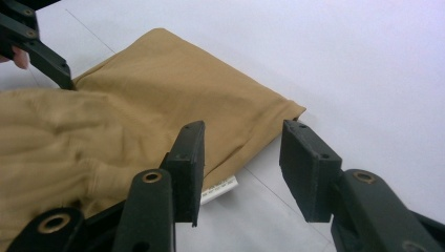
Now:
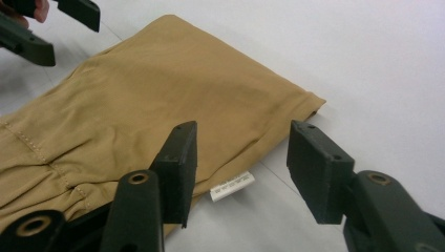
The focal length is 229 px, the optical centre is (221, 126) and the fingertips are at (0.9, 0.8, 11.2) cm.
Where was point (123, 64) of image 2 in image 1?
[115, 77]
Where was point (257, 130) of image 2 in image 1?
[242, 137]
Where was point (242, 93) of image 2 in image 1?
[229, 103]
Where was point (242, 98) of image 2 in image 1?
[229, 107]
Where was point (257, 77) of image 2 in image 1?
[242, 86]
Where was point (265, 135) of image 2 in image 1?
[248, 142]
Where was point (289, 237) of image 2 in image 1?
[271, 238]
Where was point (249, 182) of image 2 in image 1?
[233, 186]
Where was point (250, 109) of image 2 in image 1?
[236, 117]
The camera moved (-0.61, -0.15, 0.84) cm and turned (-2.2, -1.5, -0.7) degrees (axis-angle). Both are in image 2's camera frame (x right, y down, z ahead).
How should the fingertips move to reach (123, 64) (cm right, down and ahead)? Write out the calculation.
In image 1: (115, 77)
Lens distortion: small
Corrected for the turn = (115, 77) rotated by (2.2, 1.5, 0.7) degrees = (122, 67)
Shift in y = 67 - 64 = 3 px, too small to triangulate
Depth by eye ~ 21.9 cm
Right of the camera = (x - centre x) * depth / focal length = (123 - 221) * 21.9 / 229 = -9.4 cm
Down from the camera = (y - centre y) * depth / focal length = (64 - 126) * 21.9 / 229 = -5.9 cm
Offset = (right, down, depth) - fingertips = (-9.4, -5.9, 21.9) - (0.9, 0.8, 11.2) = (-10.3, -6.7, 10.7) cm
Would closing now pinch that exact spot? no
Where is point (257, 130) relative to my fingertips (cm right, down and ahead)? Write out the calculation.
In image 1: (242, 137)
Lens distortion: small
Corrected for the turn = (242, 137) rotated by (2.2, 1.5, 0.7) degrees = (248, 129)
Shift in x = 248 - 257 = -9 px, too small to triangulate
Depth by eye ~ 16.2 cm
Right of the camera = (x - centre x) * depth / focal length = (257 - 221) * 16.2 / 229 = 2.5 cm
Down from the camera = (y - centre y) * depth / focal length = (130 - 126) * 16.2 / 229 = 0.3 cm
Offset = (right, down, depth) - fingertips = (2.5, 0.3, 16.2) - (0.9, 0.8, 11.2) = (1.6, -0.5, 5.0) cm
Would closing now pinch that exact spot? no
